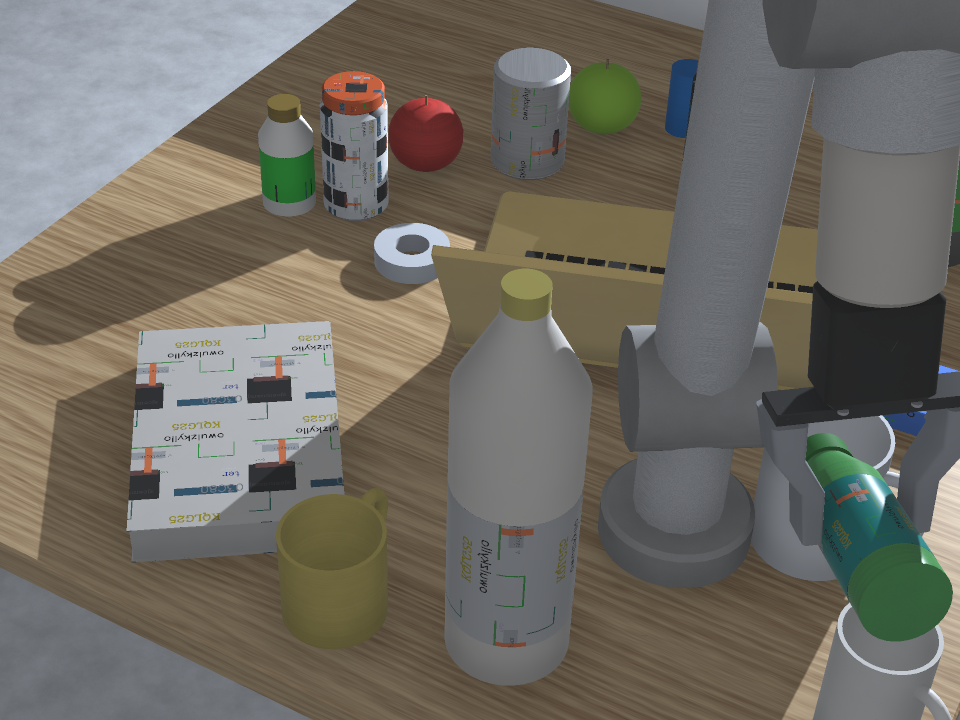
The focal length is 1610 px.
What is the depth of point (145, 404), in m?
1.27
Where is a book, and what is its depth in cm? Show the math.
Location: (229, 437)
Edge pixels: (132, 447), (339, 435)
Size in the image = √((339 − 132)² + (447 − 435)²) = 207 px
True size ≈ 15.7 cm
Depth = focal length × true size / size in the image = 1610 × 15.7 / 207 = 122.1 cm
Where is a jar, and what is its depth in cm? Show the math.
Location: (354, 145)
Edge pixels: (353, 71), (355, 220)
Size in the image = √((355 − 353)² + (220 − 71)²) = 149 px
True size ≈ 13.9 cm
Depth = focal length × true size / size in the image = 1610 × 13.9 / 149 = 150.2 cm
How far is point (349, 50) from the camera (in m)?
1.78
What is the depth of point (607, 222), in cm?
151.3
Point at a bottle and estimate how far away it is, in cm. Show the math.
Location: (515, 490)
Edge pixels: (448, 470), (583, 483)
Size in the image = √((583 − 448)² + (483 − 470)²) = 136 px
True size ≈ 8.5 cm
Depth = focal length × true size / size in the image = 1610 × 8.5 / 136 = 100.6 cm
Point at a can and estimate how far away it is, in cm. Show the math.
Location: (530, 113)
Edge pixels: (528, 179), (533, 48)
Size in the image = √((533 − 528)² + (179 − 48)²) = 131 px
True size ≈ 12.6 cm
Depth = focal length × true size / size in the image = 1610 × 12.6 / 131 = 154.9 cm
